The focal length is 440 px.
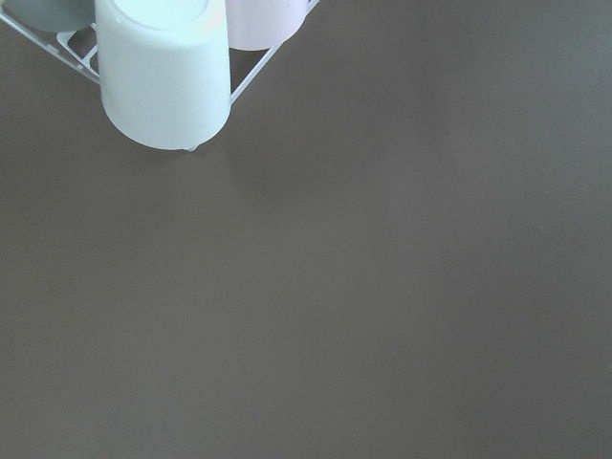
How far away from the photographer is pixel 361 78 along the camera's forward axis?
355 mm

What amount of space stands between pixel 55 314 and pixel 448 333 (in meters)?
0.323

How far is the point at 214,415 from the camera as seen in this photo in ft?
1.221

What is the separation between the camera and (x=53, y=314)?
0.362m

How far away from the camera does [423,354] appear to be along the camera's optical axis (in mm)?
373

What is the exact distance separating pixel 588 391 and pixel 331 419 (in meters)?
0.222

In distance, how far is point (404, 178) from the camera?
0.362 metres

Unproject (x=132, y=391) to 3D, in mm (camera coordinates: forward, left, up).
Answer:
(369, 144, -132)

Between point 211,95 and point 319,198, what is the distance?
0.466 ft

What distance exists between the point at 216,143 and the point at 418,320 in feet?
0.721

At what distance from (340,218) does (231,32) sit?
0.543 feet

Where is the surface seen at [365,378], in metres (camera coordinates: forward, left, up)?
(0.373, -0.050, -0.123)

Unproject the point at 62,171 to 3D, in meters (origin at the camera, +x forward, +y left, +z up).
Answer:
(0.354, 0.194, 0.048)

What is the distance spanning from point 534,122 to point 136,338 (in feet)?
1.213

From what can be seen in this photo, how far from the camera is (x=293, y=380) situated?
0.372 m

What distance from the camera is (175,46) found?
0.680ft

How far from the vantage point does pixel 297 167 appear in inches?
14.12

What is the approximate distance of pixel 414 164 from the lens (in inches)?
14.22
